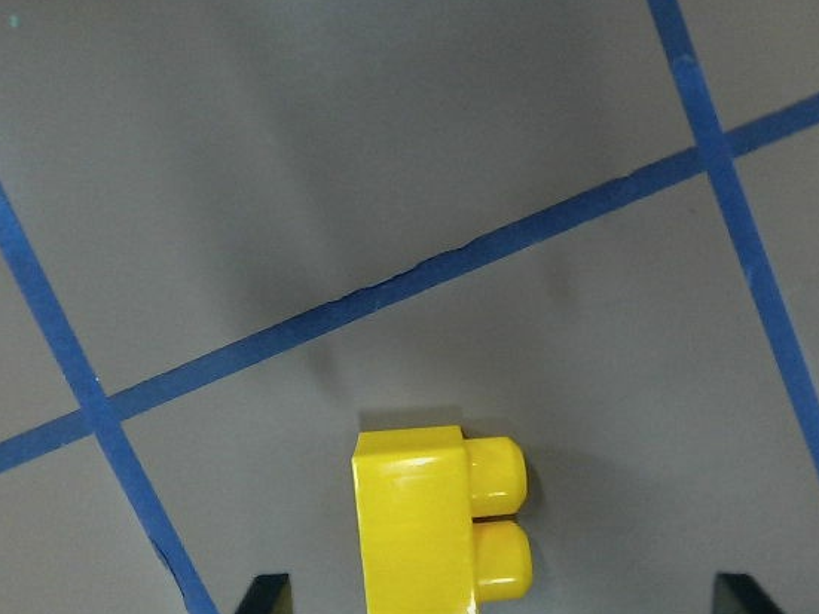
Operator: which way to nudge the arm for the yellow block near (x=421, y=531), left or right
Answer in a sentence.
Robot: With the gripper as reference, the yellow block near (x=421, y=531) sits to the left.
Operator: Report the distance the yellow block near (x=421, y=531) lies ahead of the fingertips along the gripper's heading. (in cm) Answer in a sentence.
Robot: The approach-axis offset between the TCP and the yellow block near (x=421, y=531) is 6.2 cm.
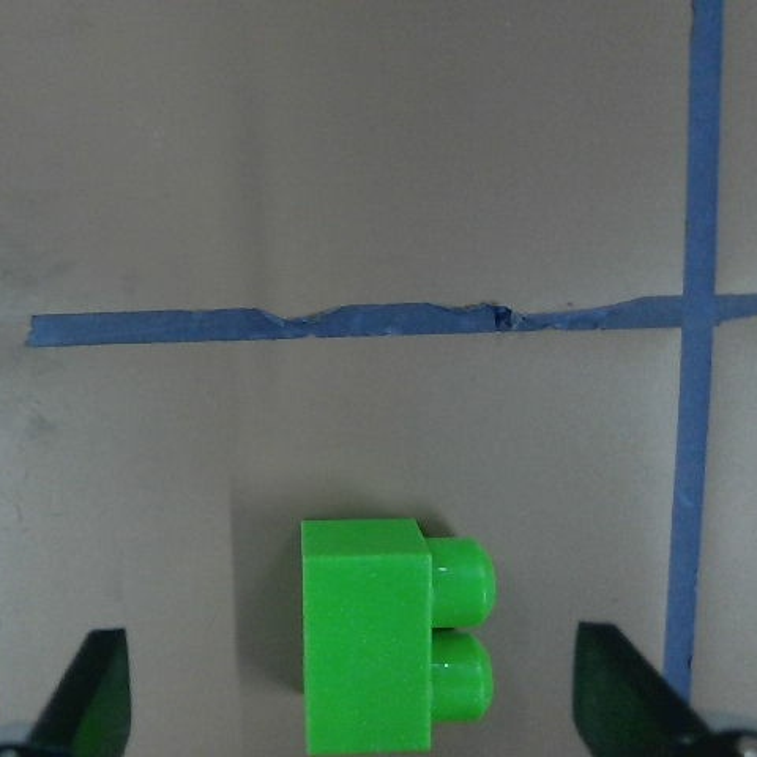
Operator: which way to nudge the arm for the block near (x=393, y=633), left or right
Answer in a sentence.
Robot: With the gripper as reference, the block near (x=393, y=633) sits to the right.
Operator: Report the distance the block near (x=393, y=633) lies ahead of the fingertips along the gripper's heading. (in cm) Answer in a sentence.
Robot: The approach-axis offset between the TCP and the block near (x=393, y=633) is 5.1 cm.
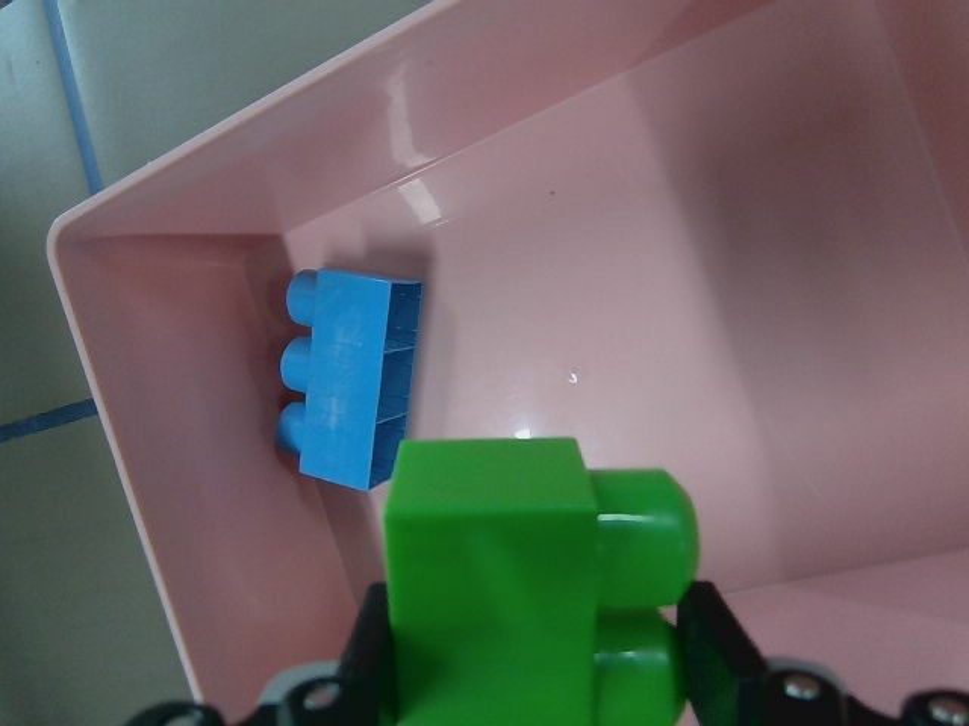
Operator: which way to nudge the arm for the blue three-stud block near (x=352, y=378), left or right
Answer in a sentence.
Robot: With the gripper as reference, the blue three-stud block near (x=352, y=378) sits to the left.
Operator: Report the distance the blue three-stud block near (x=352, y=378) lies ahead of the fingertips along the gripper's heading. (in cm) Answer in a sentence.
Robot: The approach-axis offset between the TCP and the blue three-stud block near (x=352, y=378) is 15.3 cm.
